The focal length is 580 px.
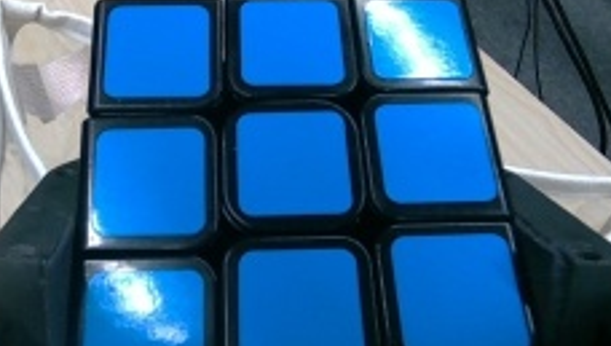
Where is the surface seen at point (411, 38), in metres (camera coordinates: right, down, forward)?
(0.016, -0.021, 0.093)

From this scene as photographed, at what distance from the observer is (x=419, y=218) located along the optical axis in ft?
0.27

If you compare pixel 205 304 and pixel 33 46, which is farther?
pixel 33 46

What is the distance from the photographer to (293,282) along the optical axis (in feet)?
0.25

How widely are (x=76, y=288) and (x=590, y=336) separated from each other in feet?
0.21

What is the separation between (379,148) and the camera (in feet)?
0.28

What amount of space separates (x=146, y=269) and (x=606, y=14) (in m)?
1.81

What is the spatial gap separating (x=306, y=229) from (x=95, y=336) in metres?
0.03

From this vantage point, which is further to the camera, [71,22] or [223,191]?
[71,22]

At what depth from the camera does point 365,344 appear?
7.3 centimetres

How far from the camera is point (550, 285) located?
0.249 ft

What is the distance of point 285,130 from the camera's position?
8.3 cm

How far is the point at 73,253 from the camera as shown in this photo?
74 mm

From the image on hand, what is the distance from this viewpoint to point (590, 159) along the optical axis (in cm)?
50.5

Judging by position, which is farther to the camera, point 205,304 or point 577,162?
point 577,162

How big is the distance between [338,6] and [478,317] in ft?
0.17

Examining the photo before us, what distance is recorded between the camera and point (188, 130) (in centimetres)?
8.1

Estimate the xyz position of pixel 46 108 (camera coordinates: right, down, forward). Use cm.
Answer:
(-11.3, -2.8, 24.2)

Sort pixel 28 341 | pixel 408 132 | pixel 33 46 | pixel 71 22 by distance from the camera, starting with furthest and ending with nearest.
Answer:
pixel 33 46, pixel 71 22, pixel 408 132, pixel 28 341

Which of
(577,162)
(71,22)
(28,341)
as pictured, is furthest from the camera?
(577,162)

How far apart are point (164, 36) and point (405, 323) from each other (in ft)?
0.17

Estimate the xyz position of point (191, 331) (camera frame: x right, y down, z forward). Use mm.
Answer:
(-14, 20, 72)
